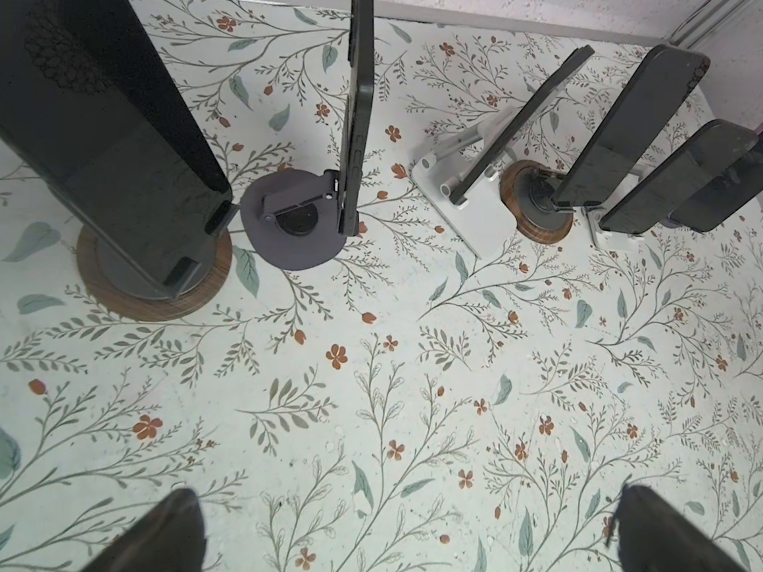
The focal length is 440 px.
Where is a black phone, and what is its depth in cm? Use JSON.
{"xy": [44, 52], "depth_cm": 16.1}
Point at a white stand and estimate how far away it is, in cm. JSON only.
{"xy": [483, 221], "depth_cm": 43.7}
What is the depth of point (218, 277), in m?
0.32
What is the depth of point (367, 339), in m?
0.35
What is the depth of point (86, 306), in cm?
28.5
